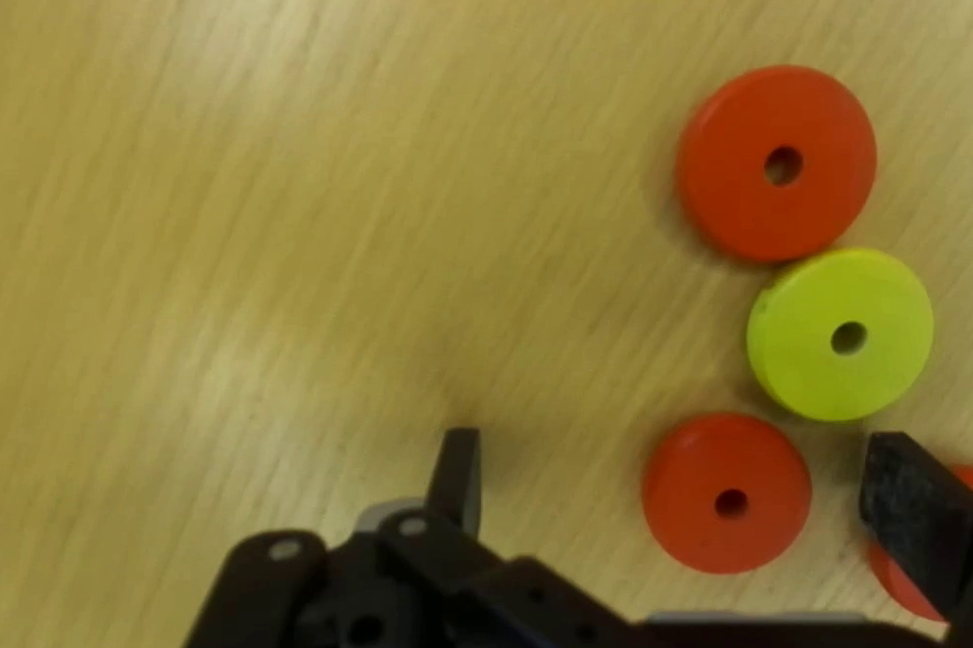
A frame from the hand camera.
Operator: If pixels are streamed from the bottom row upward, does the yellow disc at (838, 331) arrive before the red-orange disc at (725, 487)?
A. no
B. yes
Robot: A
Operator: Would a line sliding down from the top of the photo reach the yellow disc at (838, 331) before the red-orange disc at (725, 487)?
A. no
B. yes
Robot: B
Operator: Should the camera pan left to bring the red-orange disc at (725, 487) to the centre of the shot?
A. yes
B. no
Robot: B
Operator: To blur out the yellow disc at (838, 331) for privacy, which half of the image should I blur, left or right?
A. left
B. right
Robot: B
